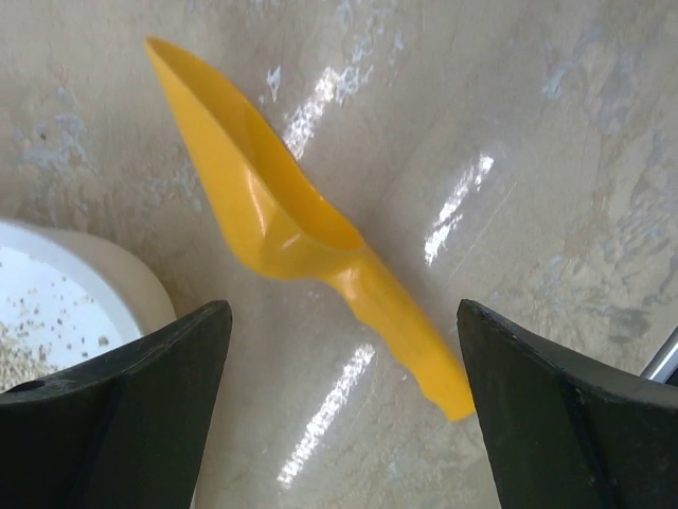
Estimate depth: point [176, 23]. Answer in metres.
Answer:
Approx. 0.199 metres
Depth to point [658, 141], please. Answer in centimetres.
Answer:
Approx. 20.8 centimetres
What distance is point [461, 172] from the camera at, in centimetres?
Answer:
Approx. 21.3 centimetres
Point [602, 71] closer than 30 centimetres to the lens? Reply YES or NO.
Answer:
YES
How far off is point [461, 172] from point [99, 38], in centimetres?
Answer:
Approx. 19.1 centimetres
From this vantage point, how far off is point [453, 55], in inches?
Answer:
Approx. 7.9 inches
